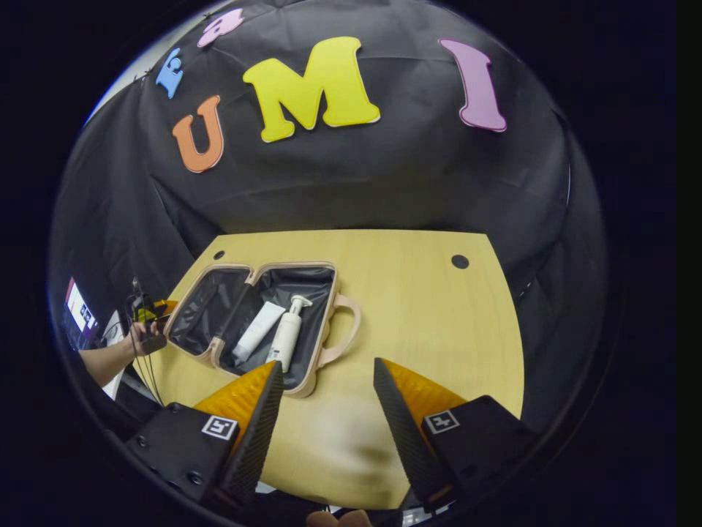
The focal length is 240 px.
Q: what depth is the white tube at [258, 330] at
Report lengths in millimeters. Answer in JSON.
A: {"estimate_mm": 475}
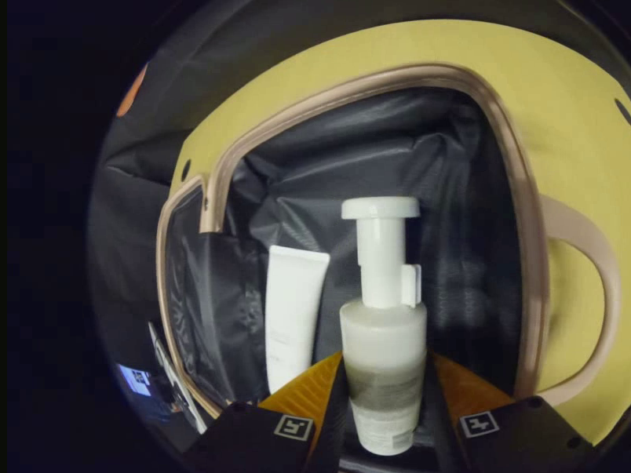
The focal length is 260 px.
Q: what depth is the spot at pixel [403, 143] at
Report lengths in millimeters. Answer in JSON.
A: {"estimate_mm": 175}
